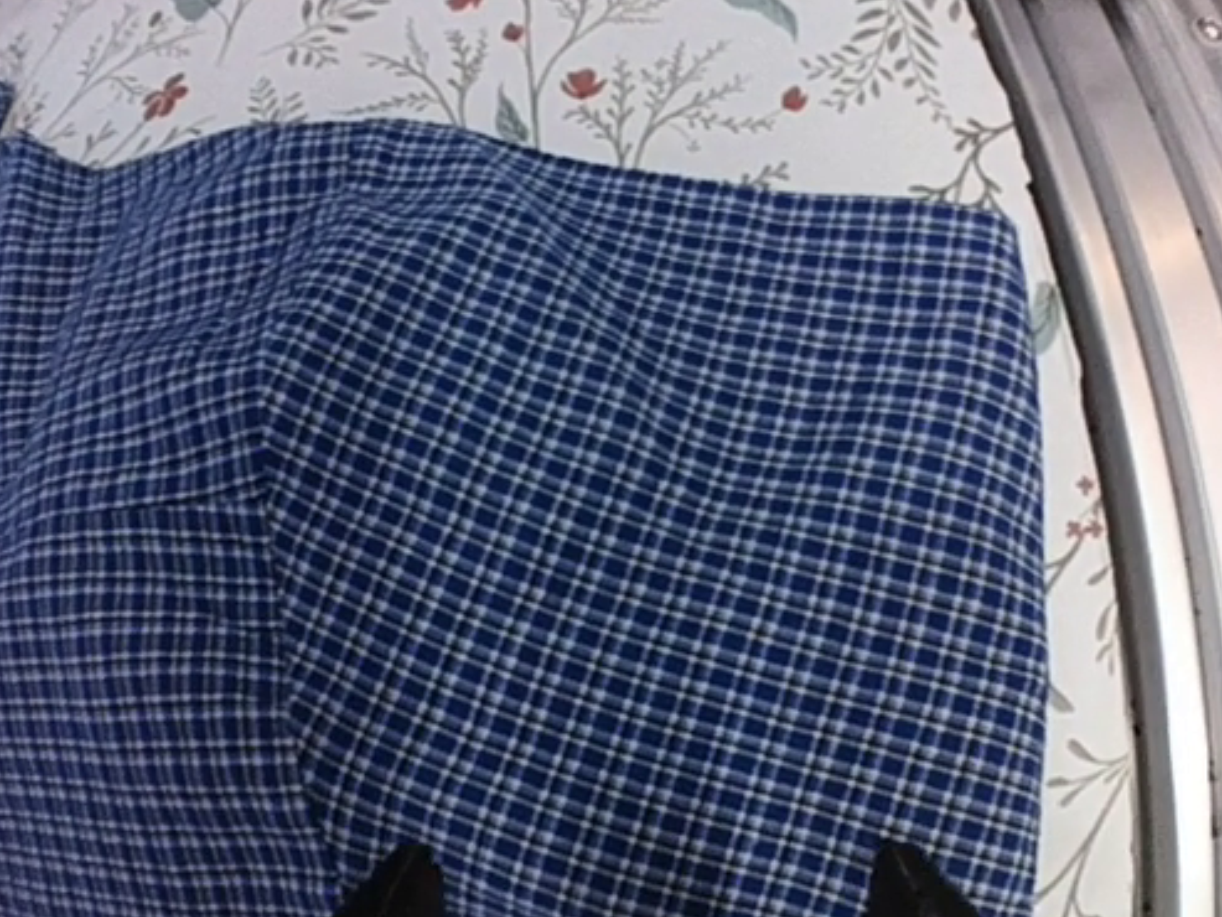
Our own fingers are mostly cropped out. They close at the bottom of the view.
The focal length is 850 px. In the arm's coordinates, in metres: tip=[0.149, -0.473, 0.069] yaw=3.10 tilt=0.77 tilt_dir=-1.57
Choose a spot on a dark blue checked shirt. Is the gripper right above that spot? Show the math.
Dark blue checked shirt: at (355, 491)
Going straight down, the gripper lands at: (671, 834)
Offset right in the image ~ -0.064 m
Offset up in the image ~ 0.065 m
Image right, in the arm's axes = (cos(yaw), sin(yaw)) = (cos(3.10), sin(3.10)) = (-0.999, 0.042)
Image up, in the arm's axes = (-sin(yaw), cos(yaw)) = (-0.042, -0.999)
Move = offset right * image right + offset up * image up = -0.064 * (-0.999, 0.042) + 0.065 * (-0.042, -0.999) = (0.061, -0.068) m
New position = tip + move = (0.149, -0.473) + (0.061, -0.068) = (0.210, -0.541) m
Distance to move = sqrt(0.061**2 + (-0.068)**2) = 0.091 m
Lined up (within 0.02 m)? 0.091 >= 0.02, so no
